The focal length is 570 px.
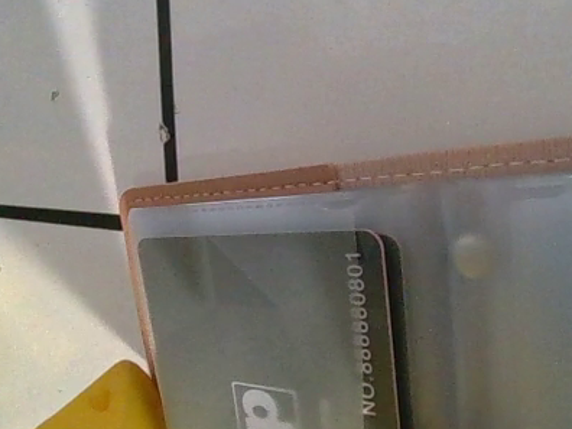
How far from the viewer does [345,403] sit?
0.305ft

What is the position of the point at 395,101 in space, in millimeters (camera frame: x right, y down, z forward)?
(18, -18, 95)

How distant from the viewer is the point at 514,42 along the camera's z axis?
8.3cm

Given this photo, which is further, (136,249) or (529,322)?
(136,249)

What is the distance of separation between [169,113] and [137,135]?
0.038 ft

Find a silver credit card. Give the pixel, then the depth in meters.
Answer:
[267,327], 0.100 meters

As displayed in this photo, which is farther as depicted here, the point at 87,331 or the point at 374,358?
the point at 87,331

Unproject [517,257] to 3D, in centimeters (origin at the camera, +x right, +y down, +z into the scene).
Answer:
(3.3, 0.6, 7.8)

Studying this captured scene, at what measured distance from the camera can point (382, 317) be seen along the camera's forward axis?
3.45 inches

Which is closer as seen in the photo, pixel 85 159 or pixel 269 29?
pixel 269 29

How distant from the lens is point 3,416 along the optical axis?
7.40 inches

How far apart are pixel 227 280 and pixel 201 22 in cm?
5.3

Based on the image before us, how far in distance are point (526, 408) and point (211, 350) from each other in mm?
57

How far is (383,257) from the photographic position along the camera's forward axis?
0.087 metres

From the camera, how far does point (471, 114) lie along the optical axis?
0.087 m

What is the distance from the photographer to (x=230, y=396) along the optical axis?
0.348ft

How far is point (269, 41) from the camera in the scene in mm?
109

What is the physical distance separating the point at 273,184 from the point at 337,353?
1.38 inches
